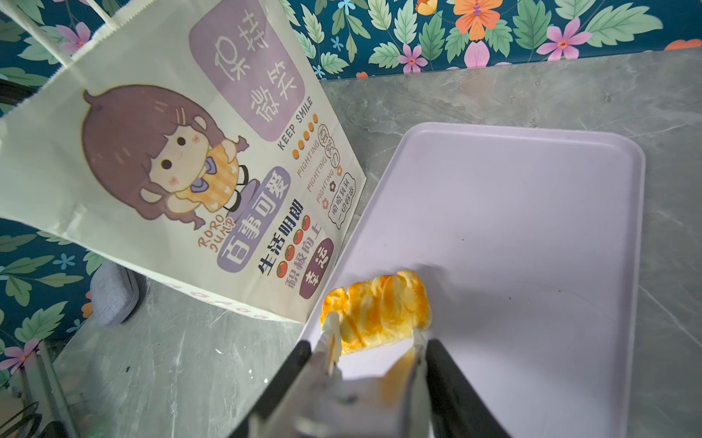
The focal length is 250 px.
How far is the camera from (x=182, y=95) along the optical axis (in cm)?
15.0

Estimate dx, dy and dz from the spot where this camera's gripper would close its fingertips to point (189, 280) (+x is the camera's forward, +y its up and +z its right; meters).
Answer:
(0.075, 0.007, -0.121)

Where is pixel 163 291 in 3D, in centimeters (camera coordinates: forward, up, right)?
(43.1, -12.8, -34.9)

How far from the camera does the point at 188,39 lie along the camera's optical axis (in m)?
0.15

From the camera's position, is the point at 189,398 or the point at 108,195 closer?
the point at 108,195

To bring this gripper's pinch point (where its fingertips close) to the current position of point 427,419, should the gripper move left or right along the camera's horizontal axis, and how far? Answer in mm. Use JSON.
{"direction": "right", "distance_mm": 18}

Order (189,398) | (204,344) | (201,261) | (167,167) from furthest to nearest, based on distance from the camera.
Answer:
(204,344) → (189,398) → (201,261) → (167,167)

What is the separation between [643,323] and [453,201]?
185 millimetres

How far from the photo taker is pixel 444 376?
0.07 m

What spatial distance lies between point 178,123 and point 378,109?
37.0cm

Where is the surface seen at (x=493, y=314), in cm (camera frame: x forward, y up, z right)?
(23.3, -9.0, 12.4)

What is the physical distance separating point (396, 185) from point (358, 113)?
0.20 meters

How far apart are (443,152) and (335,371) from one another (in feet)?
1.07

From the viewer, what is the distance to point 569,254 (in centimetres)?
23.4

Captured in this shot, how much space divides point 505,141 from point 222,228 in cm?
34.0

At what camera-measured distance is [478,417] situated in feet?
0.18

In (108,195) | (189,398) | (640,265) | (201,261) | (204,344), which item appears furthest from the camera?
(204,344)

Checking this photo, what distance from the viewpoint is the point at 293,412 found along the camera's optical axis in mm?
63

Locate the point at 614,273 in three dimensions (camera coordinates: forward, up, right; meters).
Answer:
(0.215, -0.050, 0.221)

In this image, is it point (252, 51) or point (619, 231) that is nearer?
point (252, 51)

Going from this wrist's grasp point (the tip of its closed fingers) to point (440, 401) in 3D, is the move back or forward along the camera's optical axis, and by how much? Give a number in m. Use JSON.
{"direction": "back", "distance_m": 0.028}

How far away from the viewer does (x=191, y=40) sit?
5.89 inches

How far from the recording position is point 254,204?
8.11 inches

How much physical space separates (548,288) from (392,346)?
15.6cm

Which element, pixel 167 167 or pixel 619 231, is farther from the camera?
pixel 619 231

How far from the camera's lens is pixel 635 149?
25.5 cm

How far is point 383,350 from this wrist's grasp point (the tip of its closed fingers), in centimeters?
17.7
